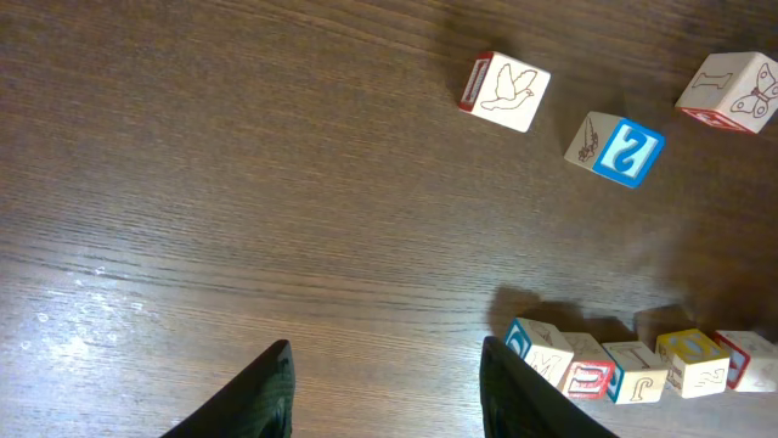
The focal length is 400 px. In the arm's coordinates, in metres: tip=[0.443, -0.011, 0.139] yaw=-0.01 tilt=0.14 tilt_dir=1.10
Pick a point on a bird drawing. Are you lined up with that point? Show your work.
Bird drawing: pixel (512, 90)
Going straight down, the gripper lands at: (373, 196)
Offset right in the image ≈ 0.066 m
Offset up in the image ≈ 0.061 m
Image right, in the arm's axes = (cos(yaw), sin(yaw)) = (cos(-0.01), sin(-0.01)) = (1.000, -0.010)
Image up, in the arm's axes = (-sin(yaw), cos(yaw)) = (0.010, 1.000)
Move = offset right × image right + offset up × image up = 0.066 × (1.000, -0.010) + 0.061 × (0.010, 1.000) = (0.067, 0.060) m
New position = tip + move = (0.443, -0.011) + (0.067, 0.060) = (0.510, 0.049) m
Distance to move = √(0.067² + 0.060²) = 0.090 m
Lined up (within 0.02 m)? 0.090 ≥ 0.02, so no
